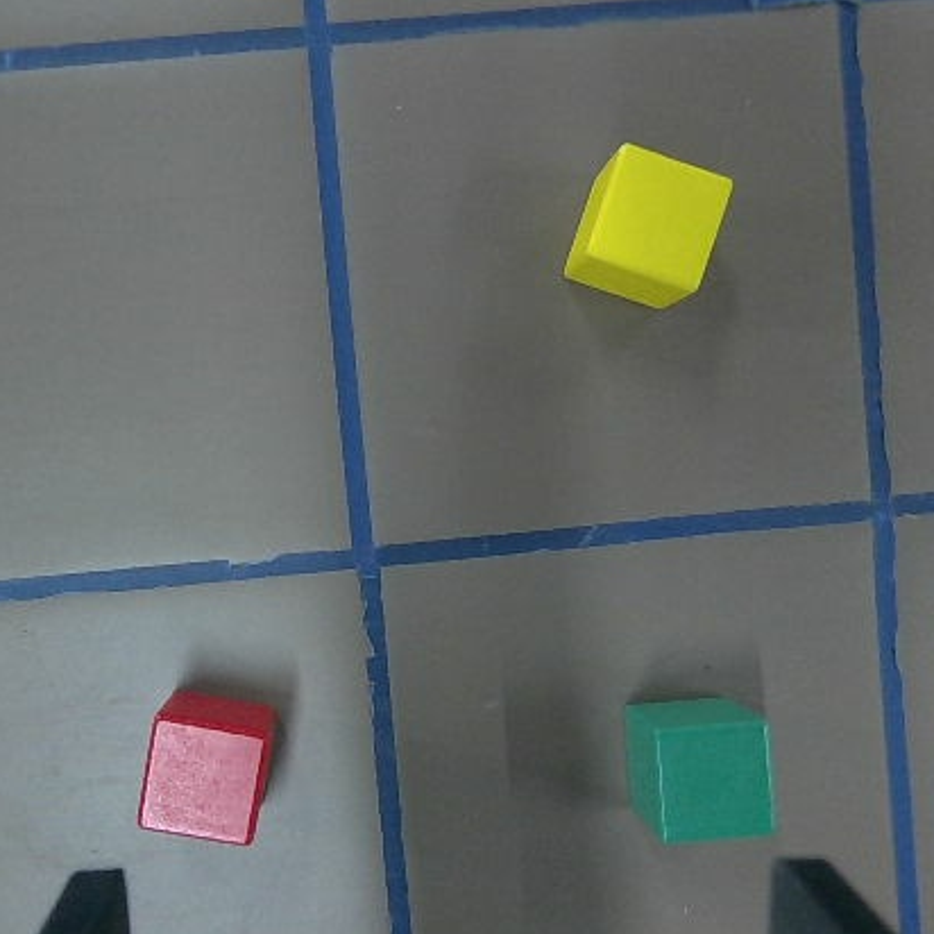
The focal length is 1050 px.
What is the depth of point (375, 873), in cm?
48.9
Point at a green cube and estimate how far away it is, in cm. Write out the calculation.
Location: (699, 756)
Edge pixels: (628, 775), (768, 765)
Span in the image = sqrt((768 - 628)^2 + (775 - 765)^2) = 140 px
Physical span ≈ 6.1 cm
Distance = focal length * physical span / span in the image = 1050 * 6.1 / 140 = 45.8 cm
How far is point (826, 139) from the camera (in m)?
0.48
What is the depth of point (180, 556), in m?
0.48
